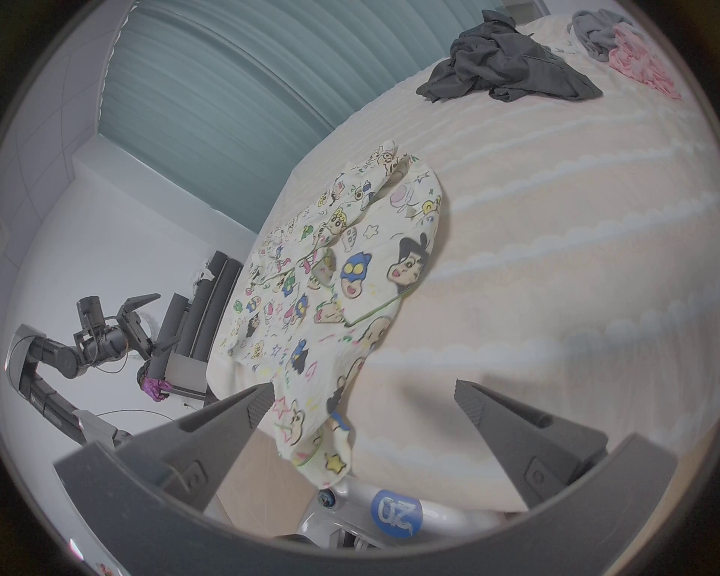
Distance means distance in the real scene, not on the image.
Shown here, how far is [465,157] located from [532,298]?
20.2 cm

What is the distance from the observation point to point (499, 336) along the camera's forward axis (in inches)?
4.50

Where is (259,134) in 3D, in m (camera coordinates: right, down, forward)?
(-0.837, -1.278, 1.230)

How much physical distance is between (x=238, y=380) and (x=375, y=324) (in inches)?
14.48

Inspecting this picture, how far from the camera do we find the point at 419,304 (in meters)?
0.17

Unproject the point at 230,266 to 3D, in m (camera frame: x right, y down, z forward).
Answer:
(-1.509, -0.259, 2.002)

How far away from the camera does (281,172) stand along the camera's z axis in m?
1.57

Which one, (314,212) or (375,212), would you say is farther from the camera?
(314,212)

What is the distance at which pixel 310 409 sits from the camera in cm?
16.2

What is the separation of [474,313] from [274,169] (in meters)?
2.01

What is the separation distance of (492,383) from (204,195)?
2733 mm

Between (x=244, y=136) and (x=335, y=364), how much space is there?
1.97 meters

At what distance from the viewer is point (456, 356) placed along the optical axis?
12.9cm

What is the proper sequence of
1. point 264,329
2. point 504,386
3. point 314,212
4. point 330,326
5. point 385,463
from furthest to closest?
point 314,212
point 264,329
point 330,326
point 385,463
point 504,386

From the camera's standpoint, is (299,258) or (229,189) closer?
(299,258)

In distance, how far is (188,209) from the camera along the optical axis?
1.65 m

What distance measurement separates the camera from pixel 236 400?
63 millimetres

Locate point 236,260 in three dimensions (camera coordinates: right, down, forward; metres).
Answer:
(-1.482, -0.336, 2.066)

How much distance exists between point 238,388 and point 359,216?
42.0 cm

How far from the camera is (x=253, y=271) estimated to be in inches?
22.53

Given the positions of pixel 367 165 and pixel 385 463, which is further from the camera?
pixel 367 165

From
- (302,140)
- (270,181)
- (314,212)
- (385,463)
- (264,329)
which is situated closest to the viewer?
(385,463)

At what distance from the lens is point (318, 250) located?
0.31 metres
